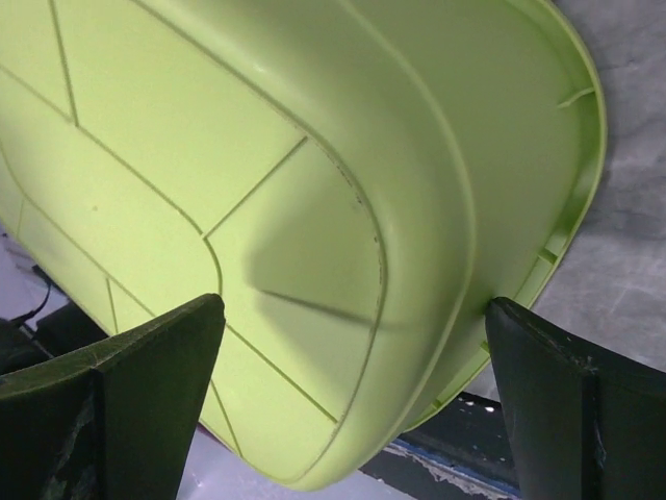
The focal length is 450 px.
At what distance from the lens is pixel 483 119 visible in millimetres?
112

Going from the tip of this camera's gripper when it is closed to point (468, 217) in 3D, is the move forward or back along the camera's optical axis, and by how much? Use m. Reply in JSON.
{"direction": "back", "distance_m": 0.036}

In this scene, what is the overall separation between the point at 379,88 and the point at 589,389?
2.91 inches

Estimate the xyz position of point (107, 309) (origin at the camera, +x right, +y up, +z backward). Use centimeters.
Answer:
(-13.1, -3.5, -27.6)

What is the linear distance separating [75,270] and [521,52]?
264 millimetres

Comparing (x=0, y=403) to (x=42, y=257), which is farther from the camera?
(x=42, y=257)

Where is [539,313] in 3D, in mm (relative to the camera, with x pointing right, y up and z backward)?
(88, -27, -185)

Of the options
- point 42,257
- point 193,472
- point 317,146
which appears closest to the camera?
point 317,146

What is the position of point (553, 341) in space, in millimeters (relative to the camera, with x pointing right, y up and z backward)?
(48, -20, -95)

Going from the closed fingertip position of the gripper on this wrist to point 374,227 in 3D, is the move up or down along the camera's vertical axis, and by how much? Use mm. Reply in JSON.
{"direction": "up", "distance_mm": 23}

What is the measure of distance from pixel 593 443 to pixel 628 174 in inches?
3.99

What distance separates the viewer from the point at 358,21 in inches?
4.08

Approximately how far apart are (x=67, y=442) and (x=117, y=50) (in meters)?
0.112

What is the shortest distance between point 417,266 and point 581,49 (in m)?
0.082

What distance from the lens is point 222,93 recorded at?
0.118m

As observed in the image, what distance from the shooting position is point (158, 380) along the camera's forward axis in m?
0.109

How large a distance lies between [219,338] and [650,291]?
0.495 ft

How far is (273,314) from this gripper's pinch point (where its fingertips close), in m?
0.029

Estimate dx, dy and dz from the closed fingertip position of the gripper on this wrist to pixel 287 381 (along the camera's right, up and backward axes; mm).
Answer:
(-24, -32, -24)

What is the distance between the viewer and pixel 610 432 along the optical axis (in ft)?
0.223

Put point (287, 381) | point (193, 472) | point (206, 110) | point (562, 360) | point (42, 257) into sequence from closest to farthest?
point (562, 360) < point (206, 110) < point (287, 381) < point (42, 257) < point (193, 472)

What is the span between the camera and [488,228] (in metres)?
0.122

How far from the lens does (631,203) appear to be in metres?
0.142

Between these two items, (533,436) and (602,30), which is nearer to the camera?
(533,436)

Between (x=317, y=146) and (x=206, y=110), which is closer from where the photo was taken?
(x=317, y=146)

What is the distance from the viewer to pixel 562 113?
13.1cm

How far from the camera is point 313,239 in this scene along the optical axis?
12.5 centimetres
